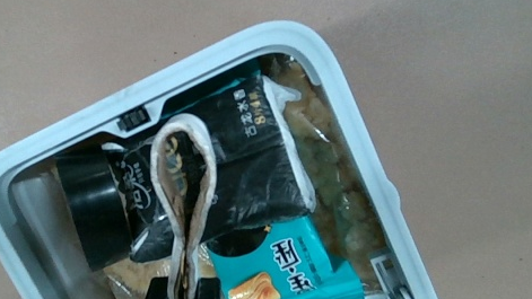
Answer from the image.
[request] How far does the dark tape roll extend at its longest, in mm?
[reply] I'd guess 46 mm.
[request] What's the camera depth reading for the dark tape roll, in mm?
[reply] Maybe 169 mm.
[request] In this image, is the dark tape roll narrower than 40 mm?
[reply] Yes.
